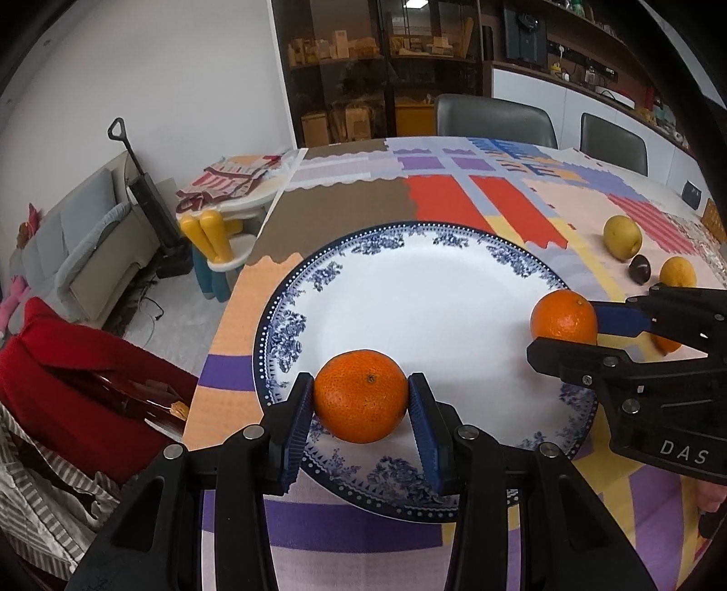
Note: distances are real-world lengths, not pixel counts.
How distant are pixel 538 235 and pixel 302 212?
250 millimetres

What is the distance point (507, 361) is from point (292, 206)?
27.9 centimetres

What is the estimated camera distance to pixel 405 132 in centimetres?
100.2

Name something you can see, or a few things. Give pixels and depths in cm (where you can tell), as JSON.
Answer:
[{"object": "red garment", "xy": [68, 364]}, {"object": "orange", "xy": [361, 396], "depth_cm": 9.6}]

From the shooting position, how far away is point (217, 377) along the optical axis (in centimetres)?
15.3

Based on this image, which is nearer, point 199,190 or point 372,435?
point 372,435

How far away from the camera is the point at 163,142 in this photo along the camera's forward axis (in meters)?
1.124

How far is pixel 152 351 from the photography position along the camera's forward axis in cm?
110.5

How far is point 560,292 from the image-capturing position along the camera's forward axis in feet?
0.378

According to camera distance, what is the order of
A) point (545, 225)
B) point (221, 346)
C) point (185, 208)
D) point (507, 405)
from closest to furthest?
point (507, 405)
point (221, 346)
point (545, 225)
point (185, 208)

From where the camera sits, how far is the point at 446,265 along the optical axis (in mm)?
201

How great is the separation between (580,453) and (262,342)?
0.629 feet

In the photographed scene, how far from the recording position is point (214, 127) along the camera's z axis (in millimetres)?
1137

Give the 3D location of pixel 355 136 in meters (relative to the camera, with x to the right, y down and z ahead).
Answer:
(-0.025, -0.784, 1.096)

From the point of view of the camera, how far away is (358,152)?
0.448 m

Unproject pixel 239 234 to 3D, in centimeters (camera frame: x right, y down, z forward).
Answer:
(-55.9, -34.7, 117.6)

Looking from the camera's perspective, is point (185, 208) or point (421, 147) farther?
point (185, 208)

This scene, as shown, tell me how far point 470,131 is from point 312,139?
79.6cm
